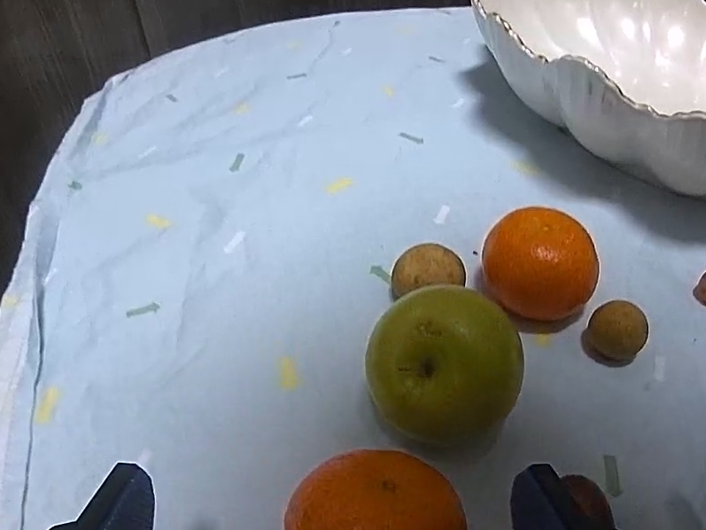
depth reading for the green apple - 146 mm
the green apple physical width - 46 mm
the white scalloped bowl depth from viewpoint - 316 mm
